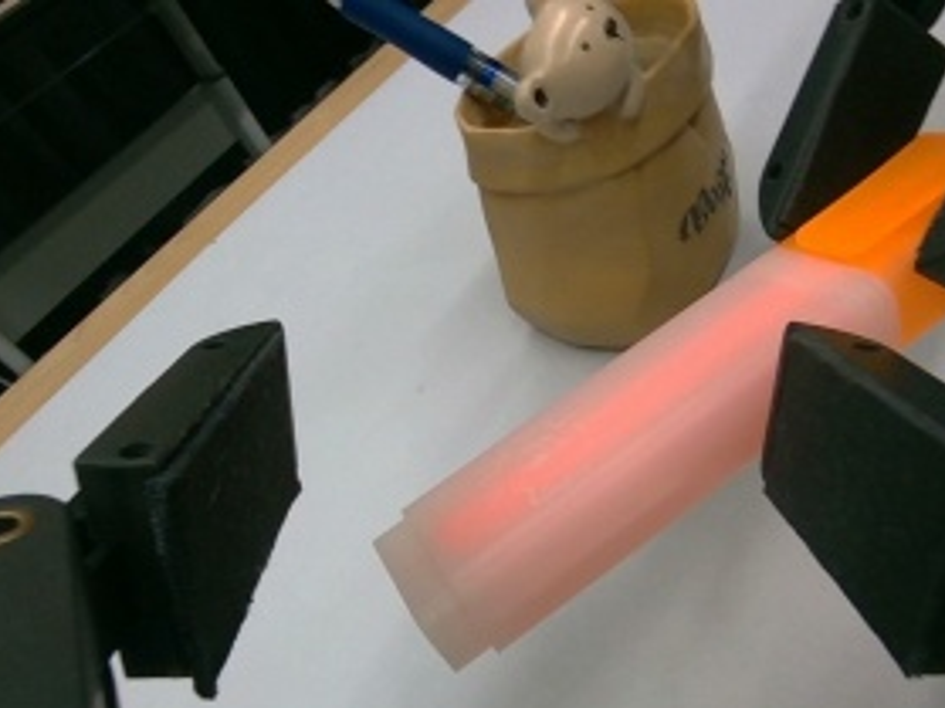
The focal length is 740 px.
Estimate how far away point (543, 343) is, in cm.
25.3
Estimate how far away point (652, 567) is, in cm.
18.3
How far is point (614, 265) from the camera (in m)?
0.211
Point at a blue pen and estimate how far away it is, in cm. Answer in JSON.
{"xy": [472, 66], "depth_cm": 21.1}
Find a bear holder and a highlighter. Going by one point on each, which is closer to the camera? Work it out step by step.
Bear holder: at (604, 171), depth ≈ 19.2 cm
Highlighter: at (567, 496), depth ≈ 10.5 cm
Comparison: 10.5 < 19.2
Answer: highlighter
